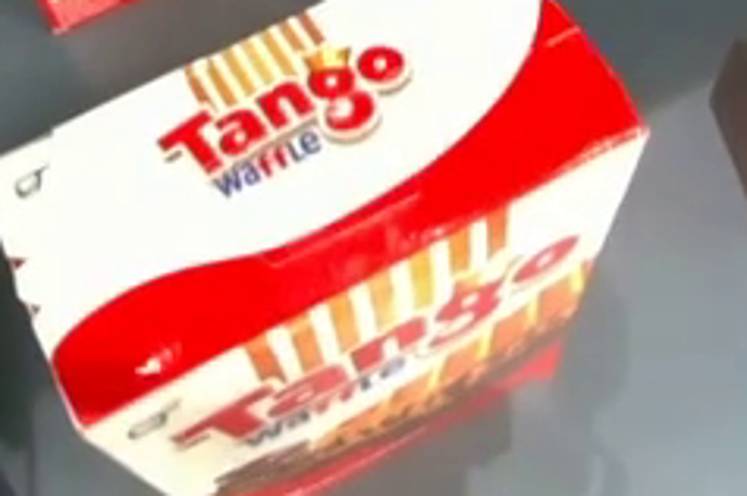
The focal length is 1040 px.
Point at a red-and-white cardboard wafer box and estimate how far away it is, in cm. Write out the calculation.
Pixel: (302, 230)
Opposite edges: (59, 376), (623, 93)
Size in the image = √((623 − 59)² + (376 − 93)²) = 631 px
Physical size ≈ 9.6 cm
Distance from the camera = focal length × physical size / size in the image = 1040 × 9.6 / 631 = 15.8 cm
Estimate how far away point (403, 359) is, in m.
0.19
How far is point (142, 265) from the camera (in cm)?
15.5
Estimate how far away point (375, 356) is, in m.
0.18
